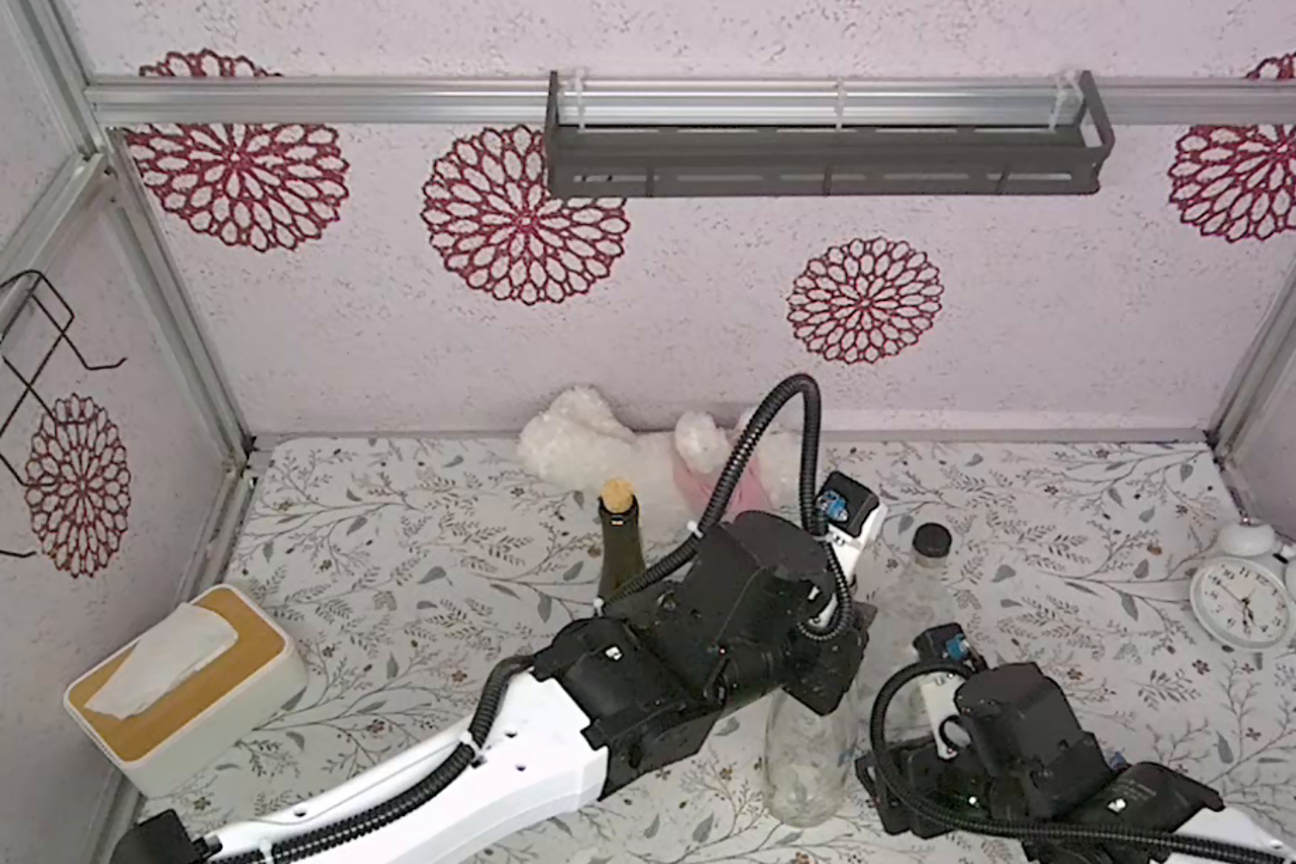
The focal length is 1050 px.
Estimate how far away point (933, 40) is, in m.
0.93
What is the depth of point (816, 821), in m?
0.93
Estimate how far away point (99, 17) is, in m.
0.90
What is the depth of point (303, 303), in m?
1.13
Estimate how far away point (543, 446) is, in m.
1.07
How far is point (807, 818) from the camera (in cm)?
92.8
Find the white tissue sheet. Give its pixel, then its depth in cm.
(185, 639), 99.0 cm
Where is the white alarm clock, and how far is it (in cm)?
(1257, 590), 99.9 cm
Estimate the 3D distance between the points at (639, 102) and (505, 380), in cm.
38.1
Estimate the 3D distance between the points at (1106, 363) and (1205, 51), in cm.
36.7
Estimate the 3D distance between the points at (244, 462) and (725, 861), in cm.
75.6
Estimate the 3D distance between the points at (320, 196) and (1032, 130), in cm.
68.5
